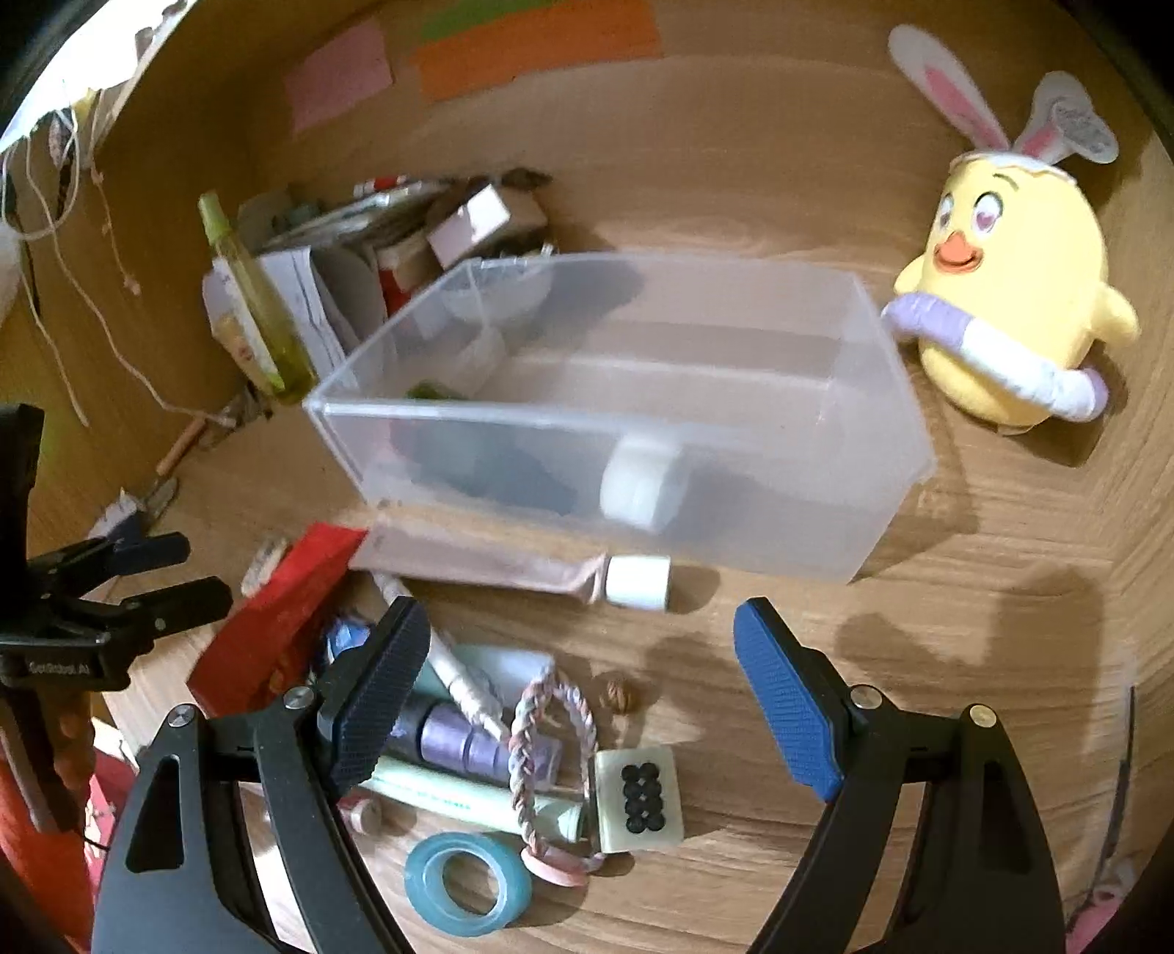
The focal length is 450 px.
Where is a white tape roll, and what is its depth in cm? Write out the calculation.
Location: (639, 485)
Edges: (605, 470), (683, 494)
Size in pixels = √((683 - 605)² + (494 - 470)²) = 82 px
Real size ≈ 3.0 cm
Distance = focal length × real size / size in pixels = 450 × 3.0 / 82 = 16.5 cm
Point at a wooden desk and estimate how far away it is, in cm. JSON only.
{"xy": [954, 588], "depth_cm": 14.8}
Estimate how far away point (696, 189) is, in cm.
28.9
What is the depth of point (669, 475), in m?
0.15
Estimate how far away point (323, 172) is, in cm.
34.8
